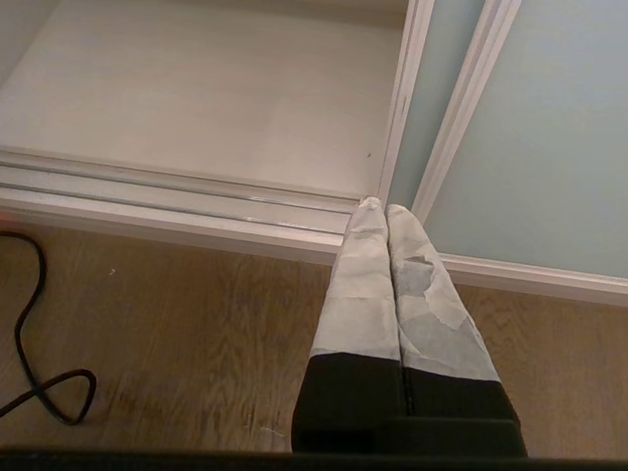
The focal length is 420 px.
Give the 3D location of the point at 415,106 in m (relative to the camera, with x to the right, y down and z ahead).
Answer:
(0.102, -0.129, 0.416)

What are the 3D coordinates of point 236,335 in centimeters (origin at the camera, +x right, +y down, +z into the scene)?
(-12.1, 15.9, 67.7)

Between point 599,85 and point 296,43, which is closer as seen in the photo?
point 599,85

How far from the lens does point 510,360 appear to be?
2.119 ft

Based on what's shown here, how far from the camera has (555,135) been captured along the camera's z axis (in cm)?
38.0

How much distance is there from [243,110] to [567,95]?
0.56 metres

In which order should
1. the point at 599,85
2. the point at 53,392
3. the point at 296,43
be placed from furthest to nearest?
the point at 296,43 → the point at 53,392 → the point at 599,85

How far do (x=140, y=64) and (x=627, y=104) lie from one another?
0.80 meters

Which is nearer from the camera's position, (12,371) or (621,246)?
(621,246)

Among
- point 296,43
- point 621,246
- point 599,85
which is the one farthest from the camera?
point 296,43

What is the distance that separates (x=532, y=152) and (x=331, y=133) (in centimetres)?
40.1

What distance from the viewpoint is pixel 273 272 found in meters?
0.72

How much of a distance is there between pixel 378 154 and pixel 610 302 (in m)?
0.46

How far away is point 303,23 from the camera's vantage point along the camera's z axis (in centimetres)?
86.4

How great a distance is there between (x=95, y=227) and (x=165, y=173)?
15.6cm

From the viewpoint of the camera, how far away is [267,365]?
65.6 cm

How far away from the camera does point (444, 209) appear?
52.2 centimetres

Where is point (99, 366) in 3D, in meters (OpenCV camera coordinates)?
(-0.324, 0.199, 0.662)

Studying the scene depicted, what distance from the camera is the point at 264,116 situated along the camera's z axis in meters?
0.77

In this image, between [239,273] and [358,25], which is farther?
[358,25]

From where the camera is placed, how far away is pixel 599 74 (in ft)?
1.03

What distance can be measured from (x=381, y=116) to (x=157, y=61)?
441mm

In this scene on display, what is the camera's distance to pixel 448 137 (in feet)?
1.30
